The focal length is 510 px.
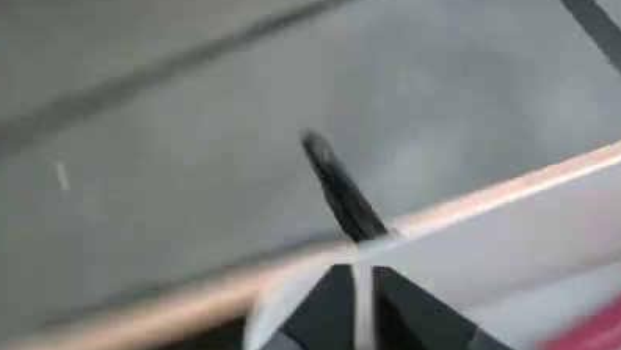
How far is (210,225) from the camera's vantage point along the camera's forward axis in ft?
3.67

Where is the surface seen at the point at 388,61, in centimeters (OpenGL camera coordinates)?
(18.3, 26.4, -120.4)

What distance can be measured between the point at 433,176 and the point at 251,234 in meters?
0.39

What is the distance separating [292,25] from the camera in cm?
138.4

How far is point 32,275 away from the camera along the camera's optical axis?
1.21 m

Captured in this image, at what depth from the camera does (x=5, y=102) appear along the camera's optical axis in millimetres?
1637

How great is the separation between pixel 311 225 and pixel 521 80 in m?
0.53

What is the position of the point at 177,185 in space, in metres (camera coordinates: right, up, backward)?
(-0.314, -0.027, -1.213)

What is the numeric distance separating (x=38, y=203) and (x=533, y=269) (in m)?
1.39

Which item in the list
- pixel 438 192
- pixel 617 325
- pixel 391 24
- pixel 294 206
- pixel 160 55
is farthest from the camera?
pixel 160 55

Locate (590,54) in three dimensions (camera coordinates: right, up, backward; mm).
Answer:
(577, 248, -1044)

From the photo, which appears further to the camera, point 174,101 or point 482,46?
point 174,101

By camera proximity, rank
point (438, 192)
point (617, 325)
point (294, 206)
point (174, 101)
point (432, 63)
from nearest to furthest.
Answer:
point (617, 325) < point (438, 192) < point (294, 206) < point (432, 63) < point (174, 101)

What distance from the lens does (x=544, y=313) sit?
0.695 ft

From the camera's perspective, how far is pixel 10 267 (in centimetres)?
125.0

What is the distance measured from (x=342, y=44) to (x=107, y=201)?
702 millimetres

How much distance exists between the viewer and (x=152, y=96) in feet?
4.64

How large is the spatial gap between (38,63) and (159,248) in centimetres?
95.0

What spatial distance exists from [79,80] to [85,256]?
0.63 metres

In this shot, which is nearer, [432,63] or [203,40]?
[432,63]

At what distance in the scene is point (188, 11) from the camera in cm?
156.6

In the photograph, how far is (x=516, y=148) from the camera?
0.97 m

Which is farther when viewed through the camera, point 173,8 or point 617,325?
point 173,8
